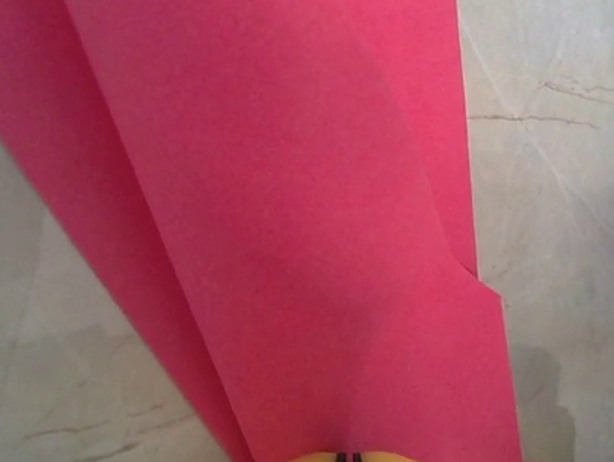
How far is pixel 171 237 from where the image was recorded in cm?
7.3

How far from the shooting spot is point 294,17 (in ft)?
0.249

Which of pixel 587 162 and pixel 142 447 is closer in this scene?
pixel 142 447

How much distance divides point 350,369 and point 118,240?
3.7 centimetres

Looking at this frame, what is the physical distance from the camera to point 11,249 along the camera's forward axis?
68 millimetres

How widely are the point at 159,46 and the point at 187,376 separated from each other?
0.041m

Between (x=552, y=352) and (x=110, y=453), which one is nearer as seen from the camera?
(x=110, y=453)

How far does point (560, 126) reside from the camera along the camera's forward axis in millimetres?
120

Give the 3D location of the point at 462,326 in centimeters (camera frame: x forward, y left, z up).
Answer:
(9.8, -2.6, -1.6)

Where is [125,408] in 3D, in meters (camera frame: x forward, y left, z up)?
(0.075, 0.023, -0.022)

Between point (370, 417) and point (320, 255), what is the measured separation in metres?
0.028

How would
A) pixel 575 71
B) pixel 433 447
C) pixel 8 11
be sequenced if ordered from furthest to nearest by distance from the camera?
pixel 575 71, pixel 433 447, pixel 8 11

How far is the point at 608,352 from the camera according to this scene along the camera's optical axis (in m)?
0.135

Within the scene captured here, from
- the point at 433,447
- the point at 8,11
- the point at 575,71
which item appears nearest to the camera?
the point at 8,11

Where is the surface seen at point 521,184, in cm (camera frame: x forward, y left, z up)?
(11.4, -4.2, 0.9)

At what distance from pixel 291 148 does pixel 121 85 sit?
0.071 feet

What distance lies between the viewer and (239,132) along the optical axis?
74 mm

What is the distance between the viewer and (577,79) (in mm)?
122

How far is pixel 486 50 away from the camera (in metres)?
0.107

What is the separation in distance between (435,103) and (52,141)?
0.055m

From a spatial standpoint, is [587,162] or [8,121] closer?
[8,121]

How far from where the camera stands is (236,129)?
0.241ft
